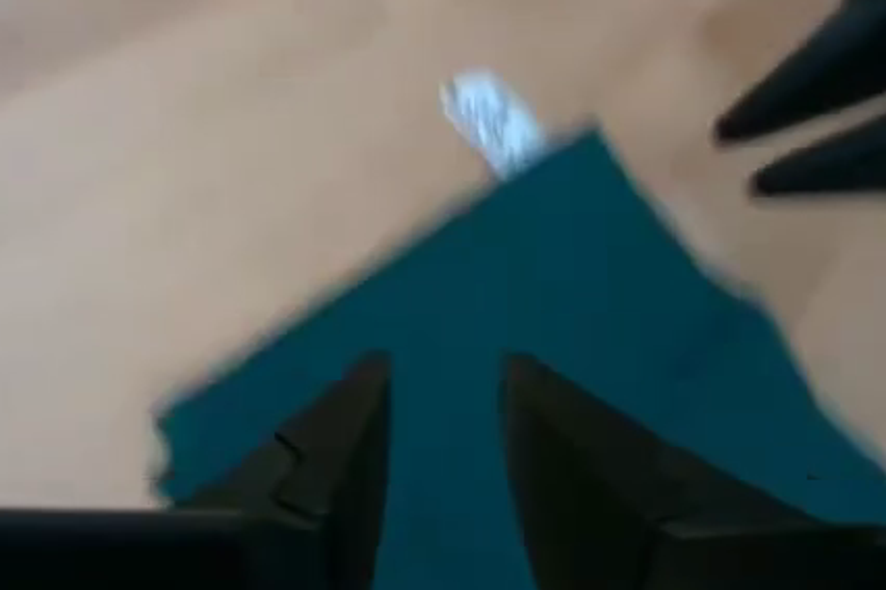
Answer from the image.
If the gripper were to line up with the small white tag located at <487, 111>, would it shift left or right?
Right
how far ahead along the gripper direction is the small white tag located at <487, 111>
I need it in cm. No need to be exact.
About 22 cm
